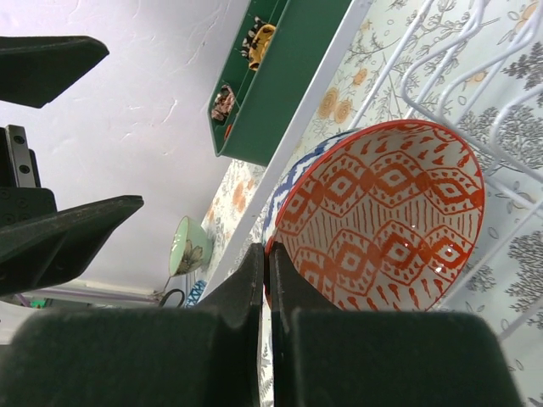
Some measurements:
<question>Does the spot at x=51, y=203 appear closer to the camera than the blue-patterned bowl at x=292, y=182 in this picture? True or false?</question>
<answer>False.</answer>
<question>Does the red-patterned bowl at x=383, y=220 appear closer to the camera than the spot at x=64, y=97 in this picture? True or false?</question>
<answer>True.</answer>
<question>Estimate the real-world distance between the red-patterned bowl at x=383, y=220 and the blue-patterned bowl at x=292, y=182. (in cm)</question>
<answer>7.7 centimetres.</answer>
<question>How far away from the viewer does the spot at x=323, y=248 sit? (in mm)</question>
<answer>183 millimetres.</answer>
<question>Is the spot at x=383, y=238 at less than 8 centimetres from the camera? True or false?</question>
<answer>False.</answer>
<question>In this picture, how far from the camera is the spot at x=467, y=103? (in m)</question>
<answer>0.228 metres.</answer>
